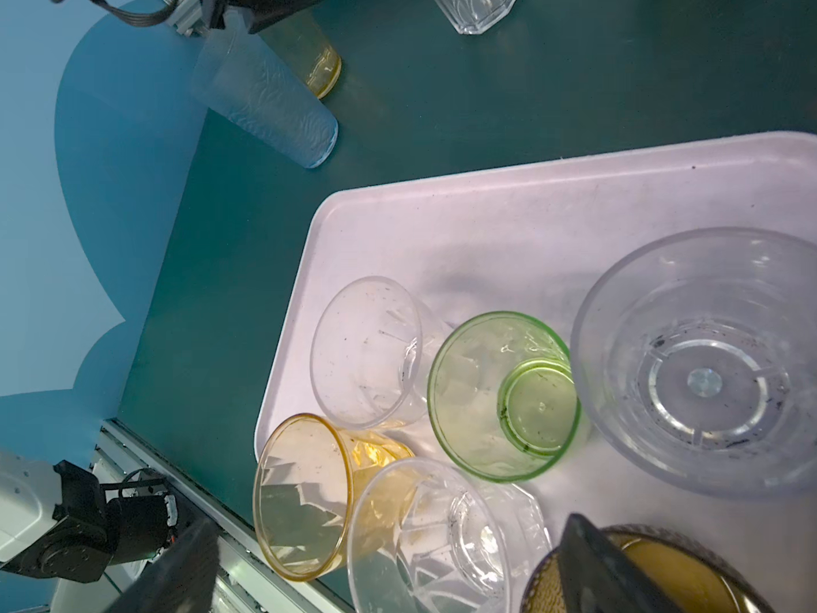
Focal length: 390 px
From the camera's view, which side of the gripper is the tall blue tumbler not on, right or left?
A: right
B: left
A
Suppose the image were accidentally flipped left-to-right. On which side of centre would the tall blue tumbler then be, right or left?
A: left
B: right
B
